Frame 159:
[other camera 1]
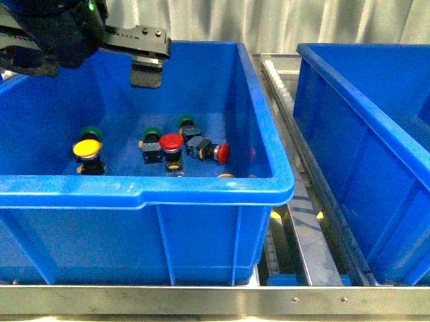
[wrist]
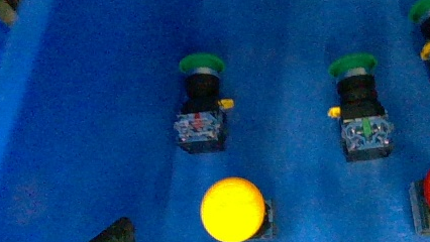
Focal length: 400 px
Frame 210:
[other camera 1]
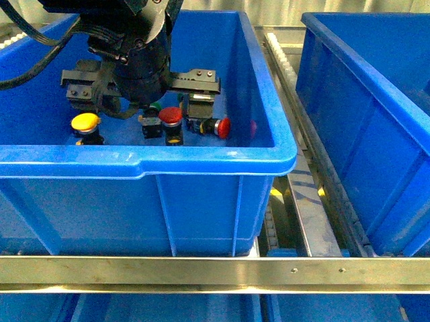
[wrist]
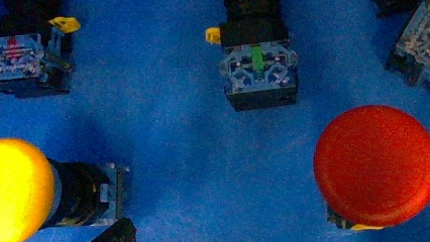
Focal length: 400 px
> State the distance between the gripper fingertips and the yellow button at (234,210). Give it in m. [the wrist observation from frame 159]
around 0.130 meters
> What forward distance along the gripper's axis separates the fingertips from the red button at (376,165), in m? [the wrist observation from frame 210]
around 0.020 meters
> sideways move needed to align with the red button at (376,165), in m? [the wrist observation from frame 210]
0.025 meters right
